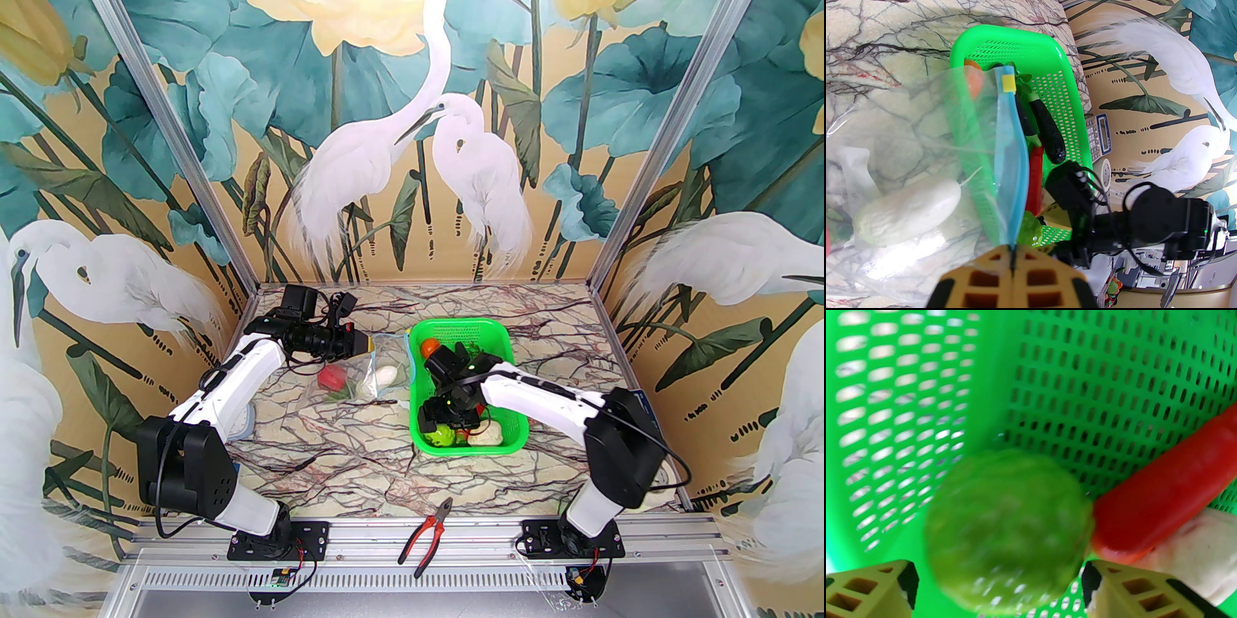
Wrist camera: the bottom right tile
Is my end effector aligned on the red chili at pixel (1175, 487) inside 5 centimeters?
nope
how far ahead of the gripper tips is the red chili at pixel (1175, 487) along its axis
around 1.4 centimeters
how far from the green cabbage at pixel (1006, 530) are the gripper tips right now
around 1.6 centimeters
